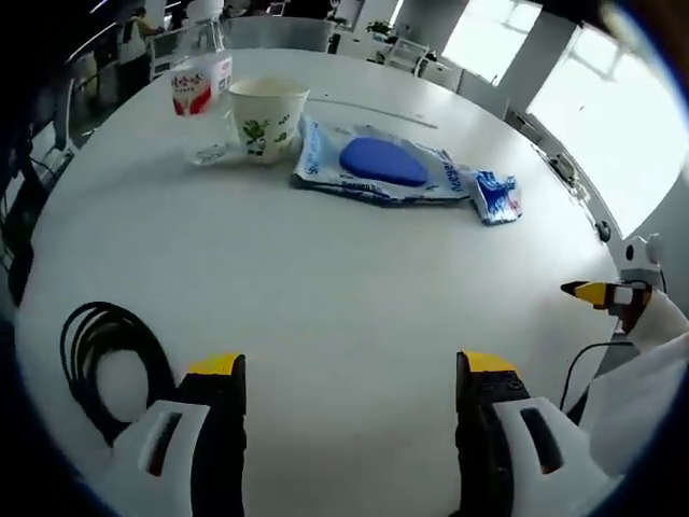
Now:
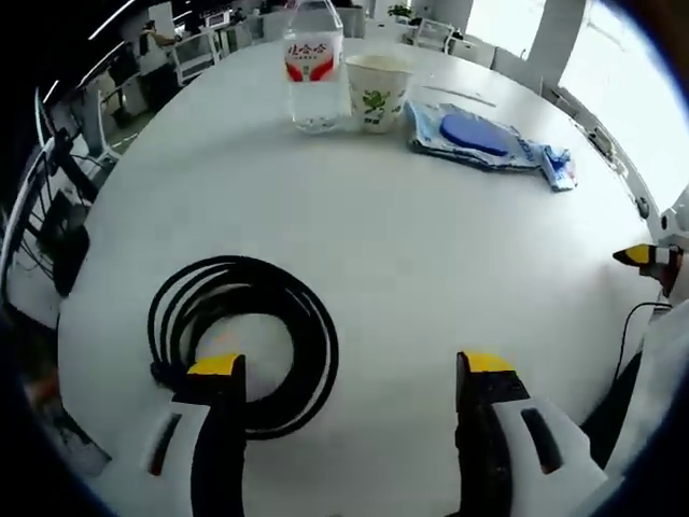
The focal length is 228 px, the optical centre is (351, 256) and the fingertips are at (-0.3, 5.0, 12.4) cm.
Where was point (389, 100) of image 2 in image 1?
[268, 129]
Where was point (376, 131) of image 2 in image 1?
[261, 163]
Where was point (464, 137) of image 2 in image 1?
[366, 166]
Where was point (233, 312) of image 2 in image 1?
[112, 348]
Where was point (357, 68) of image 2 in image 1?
[237, 96]
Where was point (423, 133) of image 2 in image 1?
[309, 164]
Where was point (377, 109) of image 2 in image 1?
[257, 140]
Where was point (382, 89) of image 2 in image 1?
[260, 118]
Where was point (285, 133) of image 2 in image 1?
[181, 163]
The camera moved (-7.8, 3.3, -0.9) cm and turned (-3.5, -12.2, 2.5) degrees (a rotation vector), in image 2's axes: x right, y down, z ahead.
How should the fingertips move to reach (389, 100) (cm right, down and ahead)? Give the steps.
Same point in image 1: (268, 129)
Lens distortion: too large to triangulate
Depth by eye ≈ 18.4 cm
Right of the camera ≈ 3.8 cm
Down from the camera ≈ -15.3 cm
From the fingertips = (right, down, depth) - fingertips = (3.8, -15.3, 18.4) - (-0.3, 5.0, 12.4) = (4.1, -20.3, 6.0) cm
Between the fingers? no
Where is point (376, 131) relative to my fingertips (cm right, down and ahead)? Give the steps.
Same point in image 1: (261, 163)
Lens distortion: too large to triangulate
Depth by eye ≈ 22.2 cm
Right of the camera ≈ 2.8 cm
Down from the camera ≈ -13.6 cm
From the fingertips = (right, down, depth) - fingertips = (2.8, -13.6, 22.2) - (-0.3, 5.0, 12.4) = (3.1, -18.6, 9.8) cm
Between the fingers? no
